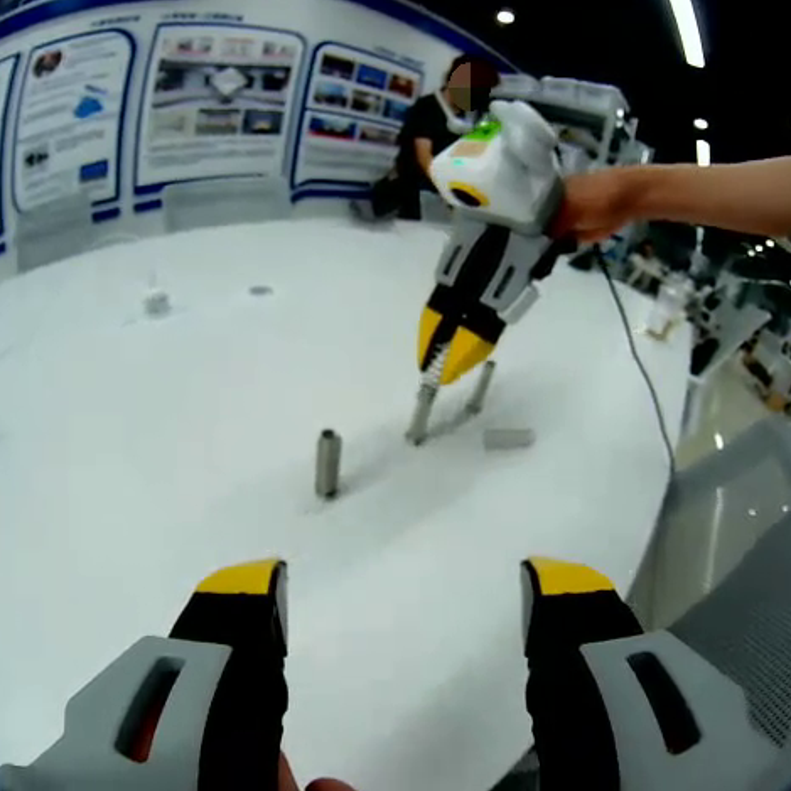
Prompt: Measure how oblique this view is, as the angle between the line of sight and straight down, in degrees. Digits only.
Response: 54

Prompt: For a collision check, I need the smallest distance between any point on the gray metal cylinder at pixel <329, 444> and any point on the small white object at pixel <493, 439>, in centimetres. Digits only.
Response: 14

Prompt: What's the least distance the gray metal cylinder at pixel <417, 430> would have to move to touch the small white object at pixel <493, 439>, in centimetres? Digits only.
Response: 6

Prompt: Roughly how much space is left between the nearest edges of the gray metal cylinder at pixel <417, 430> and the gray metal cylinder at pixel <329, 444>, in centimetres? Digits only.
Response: 8

